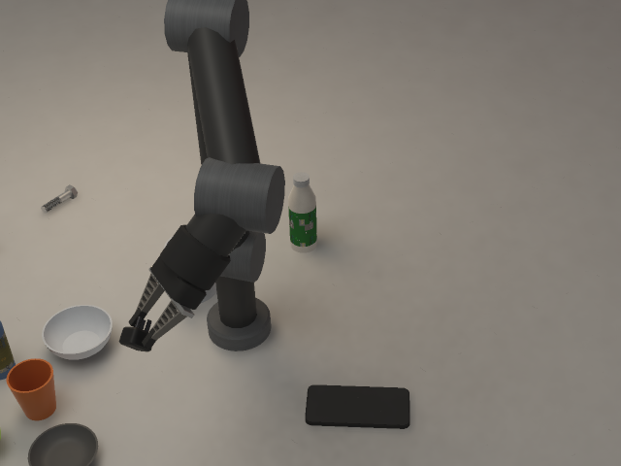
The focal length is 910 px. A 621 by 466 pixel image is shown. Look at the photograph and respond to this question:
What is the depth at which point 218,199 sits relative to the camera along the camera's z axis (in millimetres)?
1061

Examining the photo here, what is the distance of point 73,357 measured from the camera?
4.825ft

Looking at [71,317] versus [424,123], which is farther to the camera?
[424,123]

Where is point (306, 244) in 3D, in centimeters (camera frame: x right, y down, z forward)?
(-0.8, 2.1, 169.1)

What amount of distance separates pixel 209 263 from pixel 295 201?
1.889 ft

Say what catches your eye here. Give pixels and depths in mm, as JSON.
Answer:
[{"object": "cup", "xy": [31, 380], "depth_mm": 1420}, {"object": "bowl", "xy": [78, 331], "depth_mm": 1551}]

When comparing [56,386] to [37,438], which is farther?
[56,386]

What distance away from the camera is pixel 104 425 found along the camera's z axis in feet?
4.583

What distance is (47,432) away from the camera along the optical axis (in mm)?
1365

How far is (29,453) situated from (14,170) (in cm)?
79.1

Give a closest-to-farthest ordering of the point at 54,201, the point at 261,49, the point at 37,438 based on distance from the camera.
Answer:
the point at 37,438 → the point at 54,201 → the point at 261,49

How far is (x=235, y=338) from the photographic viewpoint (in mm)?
1490

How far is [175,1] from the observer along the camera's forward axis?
45.82 inches

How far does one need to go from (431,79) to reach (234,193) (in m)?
1.245

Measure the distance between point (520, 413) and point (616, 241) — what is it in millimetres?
479

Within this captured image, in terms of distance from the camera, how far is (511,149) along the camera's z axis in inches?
76.96

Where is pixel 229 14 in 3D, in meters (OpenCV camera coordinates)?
(-0.102, -0.276, 1.144)

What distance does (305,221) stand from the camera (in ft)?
5.438
